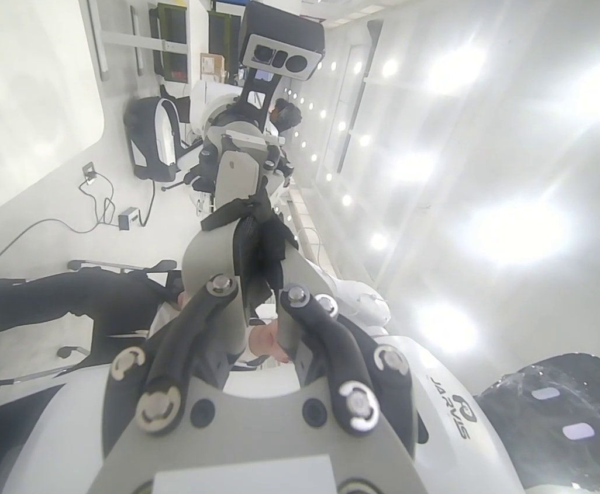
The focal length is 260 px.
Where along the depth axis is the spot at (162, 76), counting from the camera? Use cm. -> Roughly 250.7 centimetres.
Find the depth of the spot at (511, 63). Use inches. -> 141.6 inches from the camera.
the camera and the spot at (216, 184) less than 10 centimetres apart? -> No.
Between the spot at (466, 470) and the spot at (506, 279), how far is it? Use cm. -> I'd say 400.7 centimetres.
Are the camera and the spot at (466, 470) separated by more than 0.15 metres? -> Yes.
